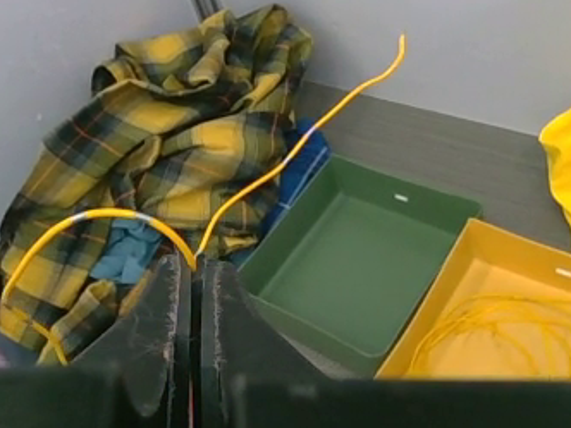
Operator: Give me the range from the camera to pixel <129, 186>.
A: 40 centimeters
B: 70 centimeters
C: 22 centimeters
D: 125 centimeters
Robot: B
Operator: Pixel <374, 294> from pixel <341, 258>, distance?
A: 6 centimeters
B: 12 centimeters
Robot: A
Operator: How far away from the viewer does pixel <334, 121> sit?
A: 46 centimeters
B: 91 centimeters
Robot: B
Operator: Give me the depth of pixel <341, 258>.
A: 76 centimeters
B: 264 centimeters
C: 41 centimeters
D: 142 centimeters
Robot: A
